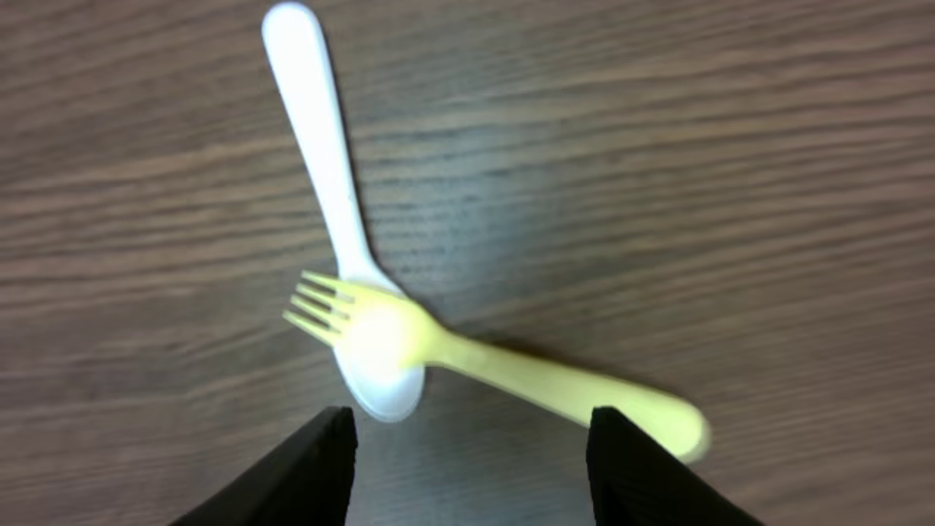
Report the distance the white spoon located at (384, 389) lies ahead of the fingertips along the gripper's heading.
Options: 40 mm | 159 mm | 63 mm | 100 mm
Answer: 63 mm
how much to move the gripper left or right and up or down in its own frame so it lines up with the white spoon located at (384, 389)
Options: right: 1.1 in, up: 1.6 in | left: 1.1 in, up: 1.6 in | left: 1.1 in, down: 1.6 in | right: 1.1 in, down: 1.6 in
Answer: left: 1.1 in, down: 1.6 in
